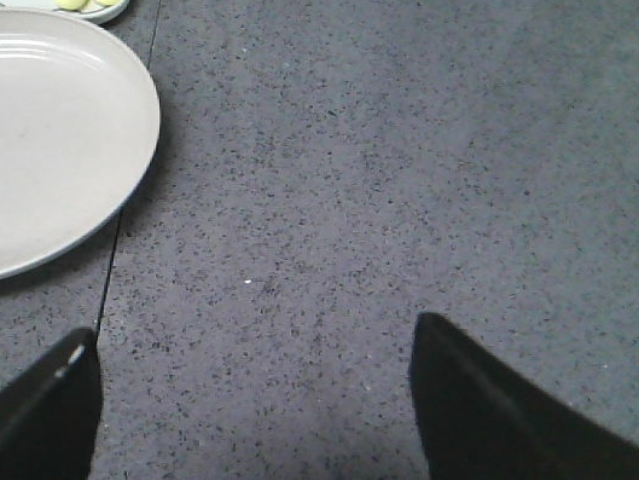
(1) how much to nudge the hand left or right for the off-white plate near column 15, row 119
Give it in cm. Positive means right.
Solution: -15
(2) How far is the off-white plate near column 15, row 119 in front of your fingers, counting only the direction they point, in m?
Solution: 0.26
